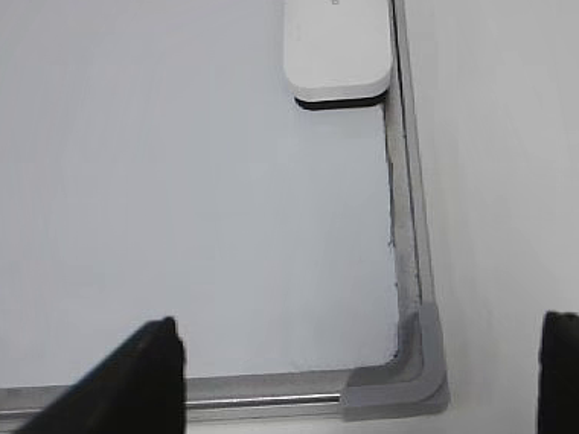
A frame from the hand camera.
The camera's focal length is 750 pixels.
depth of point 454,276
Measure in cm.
36.4
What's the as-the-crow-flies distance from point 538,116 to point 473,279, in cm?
11.3
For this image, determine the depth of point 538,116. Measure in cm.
41.2
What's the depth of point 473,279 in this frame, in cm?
36.2
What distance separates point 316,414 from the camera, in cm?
33.7
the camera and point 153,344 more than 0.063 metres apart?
Yes.
